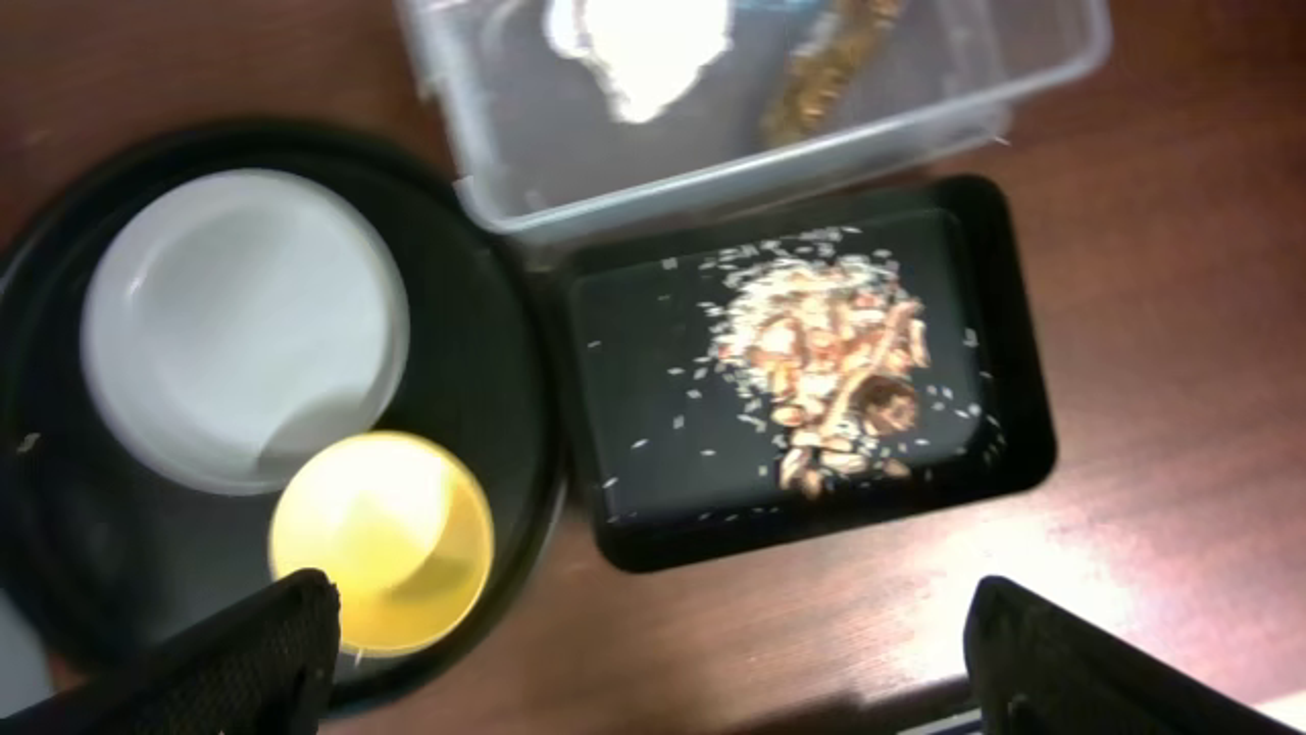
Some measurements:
What does the black rectangular tray at (678,452) measure across? (Unit: cm)
=> Approximately 19.6 cm.
Quick question, how long is the black rectangular tray at (678,452)? (Unit: cm)
=> Roughly 27.6 cm at its longest.
How much distance separates the camera from the yellow bowl at (382,523)? (Unit: cm)
=> Close to 39.7 cm.
